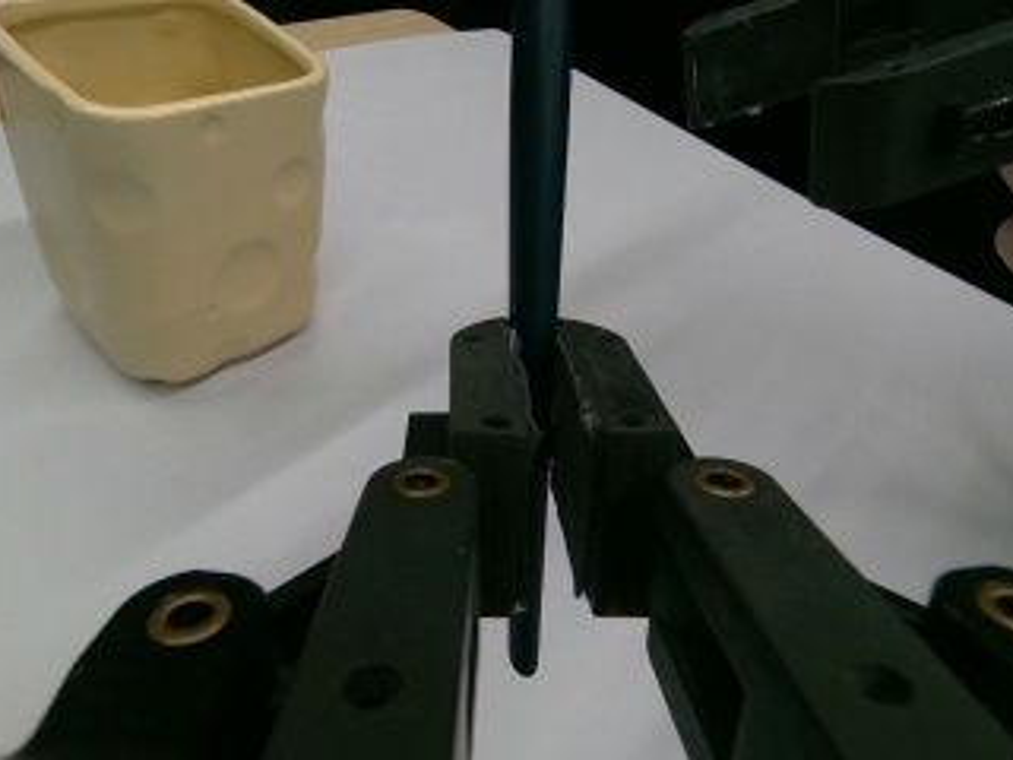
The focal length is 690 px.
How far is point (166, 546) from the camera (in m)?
0.214
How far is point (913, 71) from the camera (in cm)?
11.6
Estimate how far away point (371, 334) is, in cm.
29.9
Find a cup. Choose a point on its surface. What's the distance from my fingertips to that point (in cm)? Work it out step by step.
Where the fingertips would meet: at (548, 392), depth ≈ 11.2 cm
Cup: at (194, 245), depth ≈ 21.2 cm
Forward = object depth - fingertip depth = 21.2 - 11.2 = 10.0 cm
Right of the fingertips ≈ -10.1 cm
Down from the fingertips ≈ -4.4 cm
Distance = √(forward² + right² + down²) = √(10.0² + (-10.1)² + (-4.4)²) = 14.9 cm
